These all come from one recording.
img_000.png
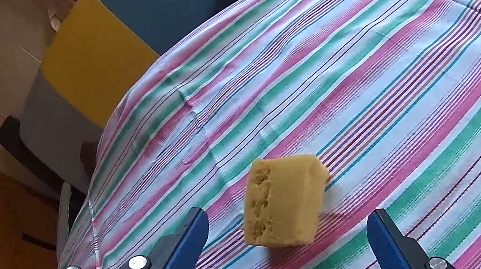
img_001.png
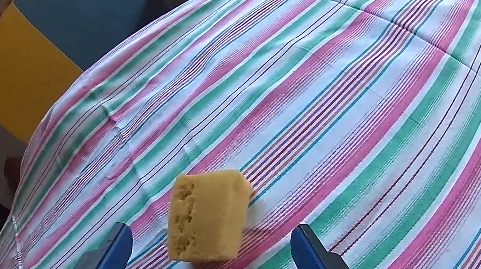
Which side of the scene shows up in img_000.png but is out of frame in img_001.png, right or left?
Left
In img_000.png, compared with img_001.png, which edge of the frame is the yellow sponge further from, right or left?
Left
